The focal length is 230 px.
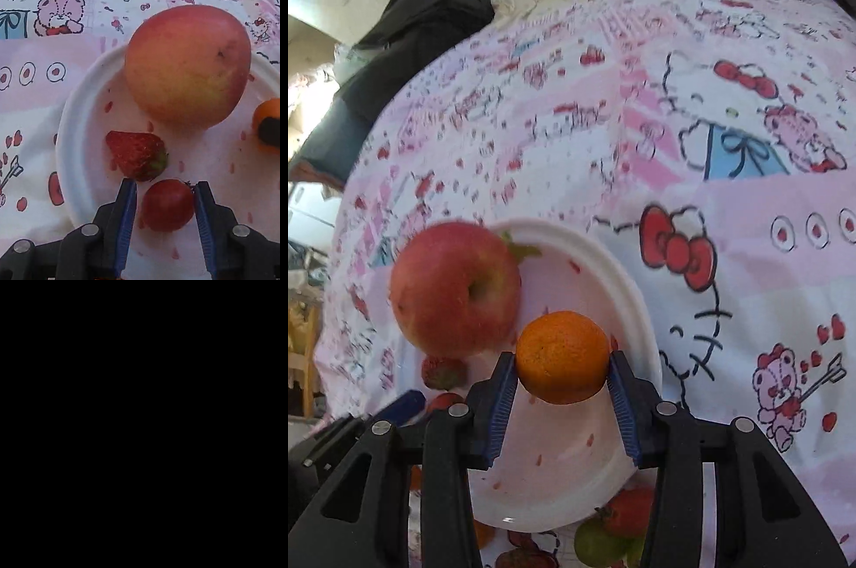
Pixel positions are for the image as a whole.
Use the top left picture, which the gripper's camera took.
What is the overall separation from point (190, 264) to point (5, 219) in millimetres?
123

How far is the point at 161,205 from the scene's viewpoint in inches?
4.83

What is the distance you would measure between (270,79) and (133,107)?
124 millimetres

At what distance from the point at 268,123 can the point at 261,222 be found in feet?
0.25

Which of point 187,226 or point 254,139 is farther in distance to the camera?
point 254,139

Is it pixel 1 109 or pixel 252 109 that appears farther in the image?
pixel 252 109

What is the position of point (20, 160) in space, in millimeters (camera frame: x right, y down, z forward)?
(-81, 14, 139)

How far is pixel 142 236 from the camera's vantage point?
134mm

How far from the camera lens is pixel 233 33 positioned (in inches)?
4.13

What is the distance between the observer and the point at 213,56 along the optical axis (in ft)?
0.34

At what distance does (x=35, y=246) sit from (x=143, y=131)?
109 millimetres

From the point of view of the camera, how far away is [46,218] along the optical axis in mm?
130

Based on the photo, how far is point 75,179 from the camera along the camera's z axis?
127mm

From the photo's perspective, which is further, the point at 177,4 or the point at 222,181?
the point at 177,4

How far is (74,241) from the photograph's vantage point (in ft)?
0.24

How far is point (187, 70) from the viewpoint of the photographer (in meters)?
0.11

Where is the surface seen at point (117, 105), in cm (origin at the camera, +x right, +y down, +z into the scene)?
(-1.6, -2.5, 16.2)
